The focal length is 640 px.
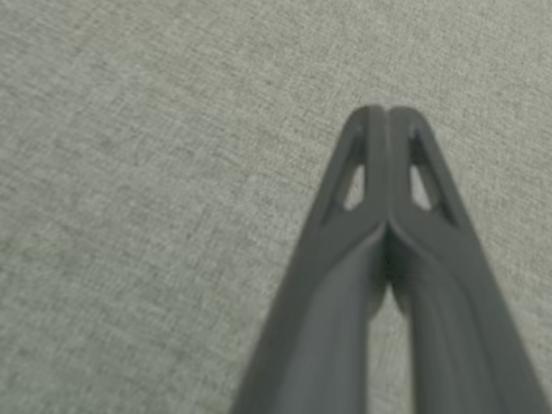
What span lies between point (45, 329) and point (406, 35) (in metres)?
0.140

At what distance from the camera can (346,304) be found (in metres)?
0.072

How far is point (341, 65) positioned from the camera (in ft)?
0.653

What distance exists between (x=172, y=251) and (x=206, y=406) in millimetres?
34

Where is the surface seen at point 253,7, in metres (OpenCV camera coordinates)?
(-0.008, -0.063, 0.201)

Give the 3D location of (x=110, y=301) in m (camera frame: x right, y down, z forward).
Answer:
(-0.034, 0.019, 0.151)

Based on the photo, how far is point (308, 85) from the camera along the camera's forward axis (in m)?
0.191

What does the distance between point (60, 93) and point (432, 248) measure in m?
0.124

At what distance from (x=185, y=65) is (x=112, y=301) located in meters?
0.067

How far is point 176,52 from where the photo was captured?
184 millimetres

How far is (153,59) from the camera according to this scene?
7.14 inches

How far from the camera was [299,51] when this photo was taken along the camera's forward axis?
0.197 meters

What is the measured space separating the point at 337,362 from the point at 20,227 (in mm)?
105

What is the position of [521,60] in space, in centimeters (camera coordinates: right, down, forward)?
(9.2, -5.4, 22.7)

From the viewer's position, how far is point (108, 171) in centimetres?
16.4

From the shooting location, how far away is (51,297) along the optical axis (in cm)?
14.9

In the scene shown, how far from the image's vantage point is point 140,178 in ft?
0.539

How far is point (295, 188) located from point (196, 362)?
0.160ft
